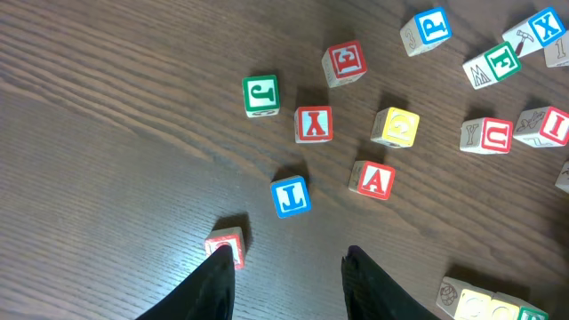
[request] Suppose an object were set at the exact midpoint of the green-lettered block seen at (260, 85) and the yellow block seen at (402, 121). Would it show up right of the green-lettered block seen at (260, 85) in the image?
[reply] yes
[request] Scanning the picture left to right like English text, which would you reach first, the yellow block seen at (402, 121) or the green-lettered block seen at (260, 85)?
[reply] the green-lettered block
